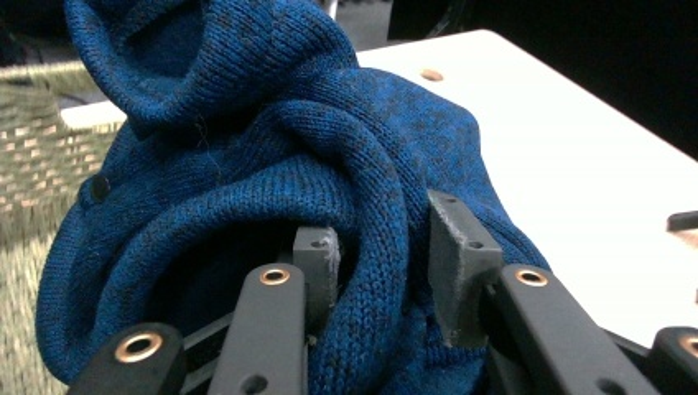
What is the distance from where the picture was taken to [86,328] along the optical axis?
0.101 metres

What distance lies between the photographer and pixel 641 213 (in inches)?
17.36

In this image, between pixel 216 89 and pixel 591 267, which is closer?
pixel 216 89

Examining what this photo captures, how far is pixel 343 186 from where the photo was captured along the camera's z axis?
0.089 meters

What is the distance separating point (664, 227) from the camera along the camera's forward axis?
0.430 metres

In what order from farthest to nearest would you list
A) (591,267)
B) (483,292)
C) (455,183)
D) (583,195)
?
(583,195), (591,267), (455,183), (483,292)

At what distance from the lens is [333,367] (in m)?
0.071

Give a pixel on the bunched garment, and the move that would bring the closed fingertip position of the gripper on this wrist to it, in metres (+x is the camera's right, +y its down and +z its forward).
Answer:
(272, 165), offset (-0.030, -0.016, -0.019)

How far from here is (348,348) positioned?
0.072 m

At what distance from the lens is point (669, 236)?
1.387 feet

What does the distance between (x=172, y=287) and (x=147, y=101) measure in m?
0.050

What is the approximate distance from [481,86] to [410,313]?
1.821 feet

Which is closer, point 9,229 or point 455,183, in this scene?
point 455,183

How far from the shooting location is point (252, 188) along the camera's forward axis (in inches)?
3.38

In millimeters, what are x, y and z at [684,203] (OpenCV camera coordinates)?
(442, 7, 469)

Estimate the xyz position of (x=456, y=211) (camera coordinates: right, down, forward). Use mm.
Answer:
(27, 3, 91)

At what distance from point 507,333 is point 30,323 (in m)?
0.311

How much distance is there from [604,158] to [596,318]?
0.278 meters
